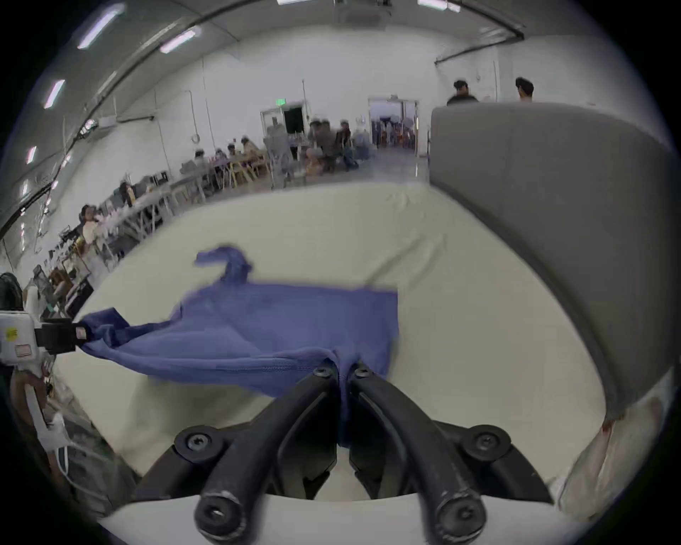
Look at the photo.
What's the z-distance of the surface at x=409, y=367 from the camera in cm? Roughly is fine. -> Somewhere near 28 cm.
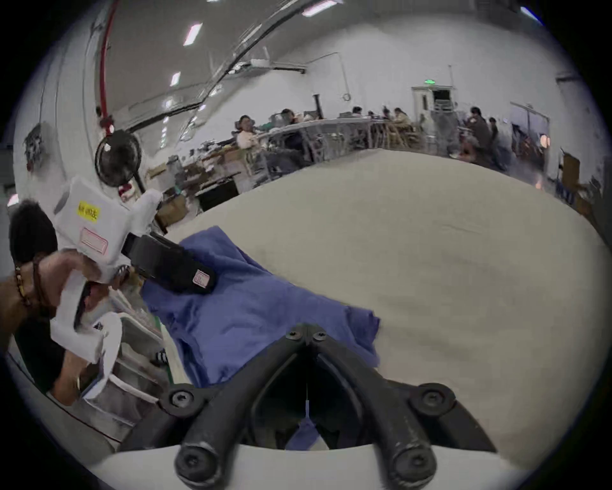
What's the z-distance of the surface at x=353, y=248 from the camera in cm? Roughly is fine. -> Somewhere near 31 cm.
